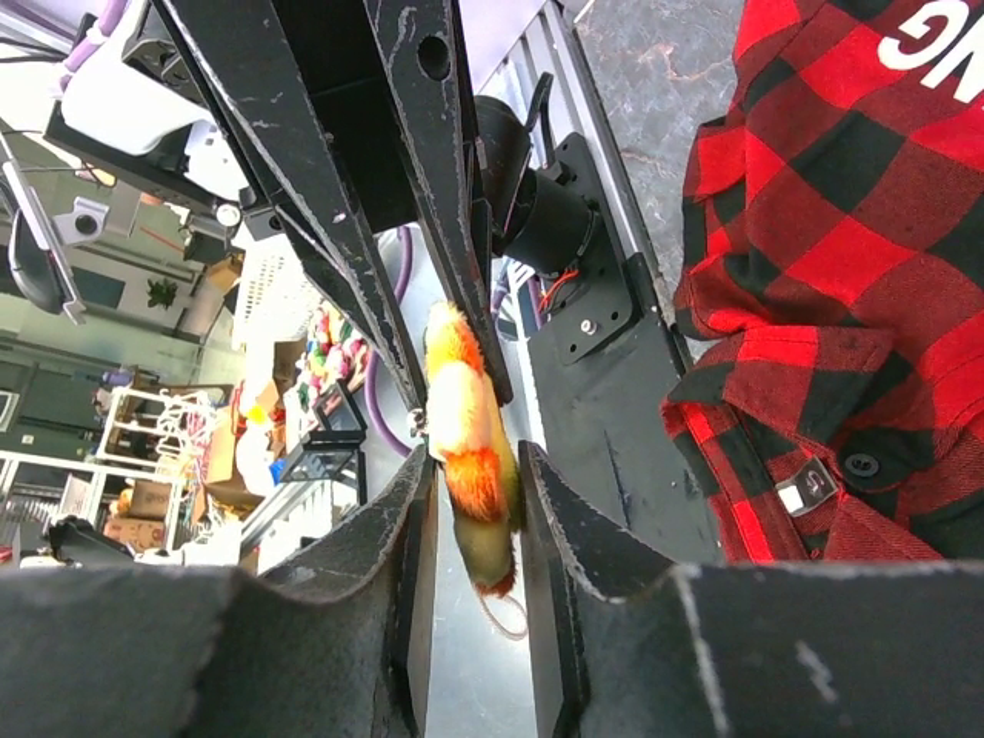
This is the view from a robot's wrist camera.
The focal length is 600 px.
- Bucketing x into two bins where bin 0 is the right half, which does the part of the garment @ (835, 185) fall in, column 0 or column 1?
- column 0
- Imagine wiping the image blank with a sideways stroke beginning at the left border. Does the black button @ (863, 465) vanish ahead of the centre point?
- no
